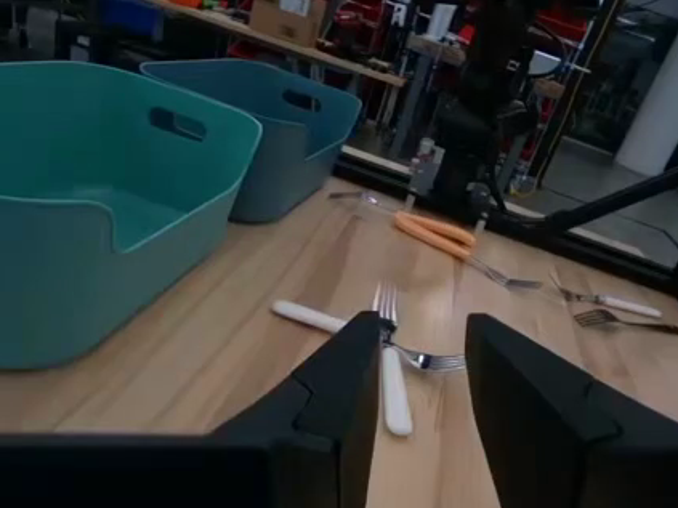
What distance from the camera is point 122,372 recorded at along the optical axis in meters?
0.330

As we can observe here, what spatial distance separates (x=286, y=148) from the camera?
1.671 feet

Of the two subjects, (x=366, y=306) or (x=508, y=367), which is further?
(x=366, y=306)

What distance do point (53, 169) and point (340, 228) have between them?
289mm

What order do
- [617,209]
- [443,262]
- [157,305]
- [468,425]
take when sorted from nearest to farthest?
[468,425], [157,305], [443,262], [617,209]

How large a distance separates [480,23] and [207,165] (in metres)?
0.354

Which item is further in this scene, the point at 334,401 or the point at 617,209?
the point at 617,209

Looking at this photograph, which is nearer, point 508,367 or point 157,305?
point 508,367

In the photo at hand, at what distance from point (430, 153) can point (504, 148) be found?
12.0cm

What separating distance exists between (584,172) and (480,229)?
181.60 inches

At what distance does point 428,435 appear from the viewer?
34.7 centimetres

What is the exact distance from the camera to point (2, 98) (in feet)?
1.362

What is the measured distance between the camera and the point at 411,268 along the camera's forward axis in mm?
566

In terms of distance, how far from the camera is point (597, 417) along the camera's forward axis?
0.060 m

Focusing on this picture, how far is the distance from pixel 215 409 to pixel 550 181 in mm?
4470

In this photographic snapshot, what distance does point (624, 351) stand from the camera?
527mm

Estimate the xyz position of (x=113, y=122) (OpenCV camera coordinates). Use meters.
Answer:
(-0.208, -0.122, 0.498)

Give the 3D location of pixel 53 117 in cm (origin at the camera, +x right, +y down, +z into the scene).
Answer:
(-24.3, -11.7, 46.4)

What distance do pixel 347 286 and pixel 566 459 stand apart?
0.435m

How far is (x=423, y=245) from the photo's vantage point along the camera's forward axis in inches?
24.82

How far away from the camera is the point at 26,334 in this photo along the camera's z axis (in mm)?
290

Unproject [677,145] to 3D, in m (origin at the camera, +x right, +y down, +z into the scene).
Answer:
(3.313, -1.069, 4.774)

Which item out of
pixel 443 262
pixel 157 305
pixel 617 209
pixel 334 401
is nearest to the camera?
pixel 334 401
